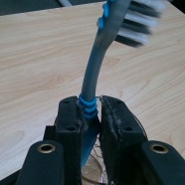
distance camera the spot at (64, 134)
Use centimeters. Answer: 8cm.
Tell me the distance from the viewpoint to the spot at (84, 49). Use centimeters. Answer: 39cm.
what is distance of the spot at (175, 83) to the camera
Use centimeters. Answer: 40cm.
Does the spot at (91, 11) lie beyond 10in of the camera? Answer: Yes.
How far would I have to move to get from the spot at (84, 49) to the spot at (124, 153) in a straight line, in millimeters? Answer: 329mm.
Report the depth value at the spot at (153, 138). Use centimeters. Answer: 31cm.
